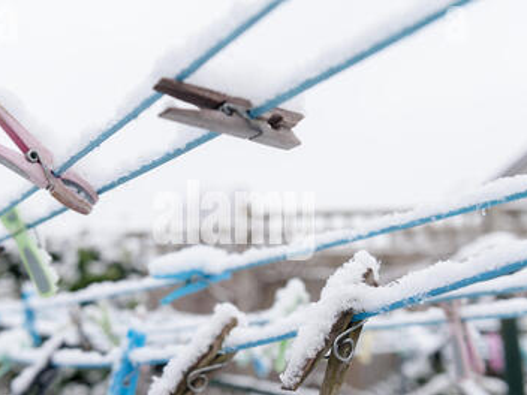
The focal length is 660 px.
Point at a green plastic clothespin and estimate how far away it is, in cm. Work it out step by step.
Pixel: (30, 255)
Edge pixels: (8, 211), (51, 294)
Apparent span = √((51 - 8)² + (294 - 211)²) = 93 px
True span ≈ 5.5 cm
Depth = focal length × true span / apparent span = 660 × 5.5 / 93 = 39.0 cm
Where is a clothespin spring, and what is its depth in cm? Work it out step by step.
Pixel: (345, 343)
Edge pixels: (340, 359), (357, 322)
Apparent span = √((357 - 340)² + (359 - 322)²) = 41 px
True span ≈ 1.9 cm
Depth = focal length × true span / apparent span = 660 × 1.9 / 41 = 30.6 cm
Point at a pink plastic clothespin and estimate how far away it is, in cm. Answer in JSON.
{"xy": [33, 162], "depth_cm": 29.8}
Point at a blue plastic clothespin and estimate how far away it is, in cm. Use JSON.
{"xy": [122, 386], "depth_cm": 45.1}
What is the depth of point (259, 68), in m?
0.252
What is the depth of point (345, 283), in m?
0.299
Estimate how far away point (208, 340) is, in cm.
35.5
